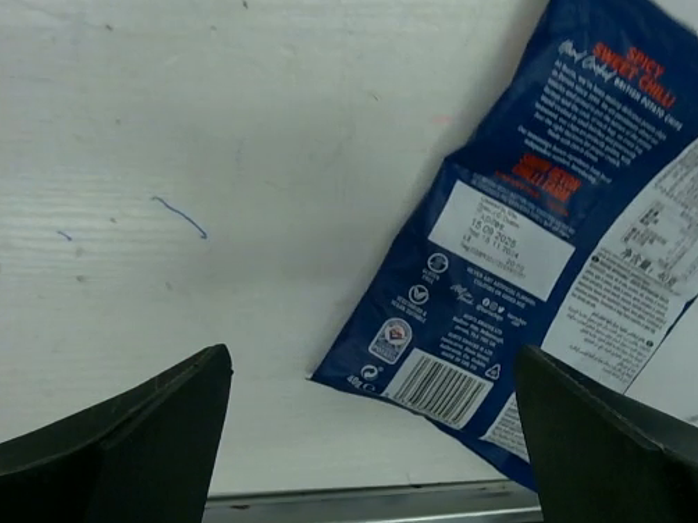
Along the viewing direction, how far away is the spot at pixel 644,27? 17.9 cm
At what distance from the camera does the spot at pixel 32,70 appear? 18.9 cm
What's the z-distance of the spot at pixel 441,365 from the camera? 21.6 cm
